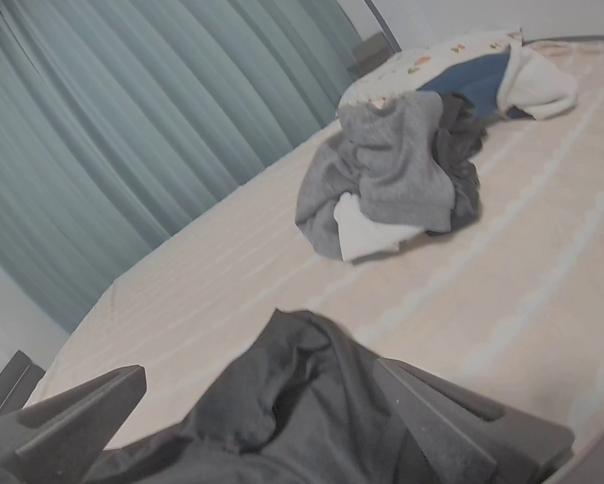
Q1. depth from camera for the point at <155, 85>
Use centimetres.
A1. approx. 112.8 centimetres

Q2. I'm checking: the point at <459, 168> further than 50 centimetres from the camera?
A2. no

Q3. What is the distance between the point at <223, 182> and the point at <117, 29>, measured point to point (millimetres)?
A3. approx. 1166 millimetres

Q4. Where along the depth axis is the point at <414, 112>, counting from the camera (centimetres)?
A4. approx. 25.1 centimetres

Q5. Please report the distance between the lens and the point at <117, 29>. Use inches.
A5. approx. 36.2 inches

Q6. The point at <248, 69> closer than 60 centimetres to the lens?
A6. no

